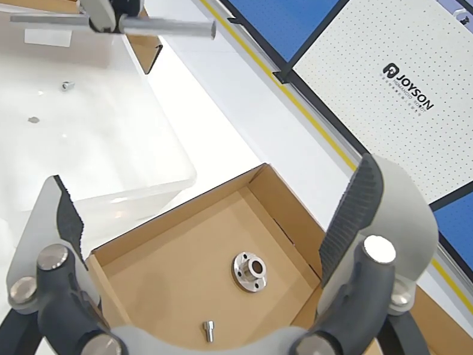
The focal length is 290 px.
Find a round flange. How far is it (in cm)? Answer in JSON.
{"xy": [250, 269], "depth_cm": 37.3}
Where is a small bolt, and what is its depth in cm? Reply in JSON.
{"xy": [210, 330], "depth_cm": 31.2}
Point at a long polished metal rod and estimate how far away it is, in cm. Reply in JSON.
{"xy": [157, 24], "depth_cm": 26.1}
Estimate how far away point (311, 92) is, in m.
1.412
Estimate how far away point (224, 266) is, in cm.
37.6
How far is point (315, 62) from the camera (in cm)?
136.4
